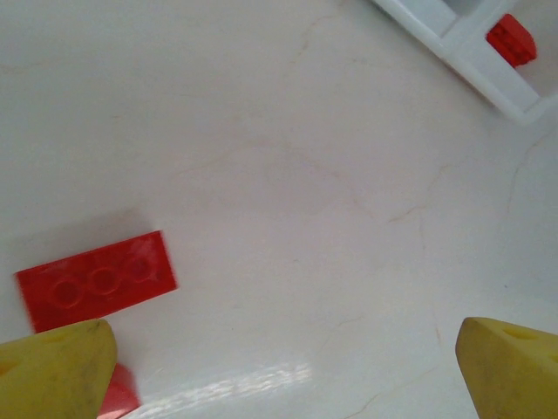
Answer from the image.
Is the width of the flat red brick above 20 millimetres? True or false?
true

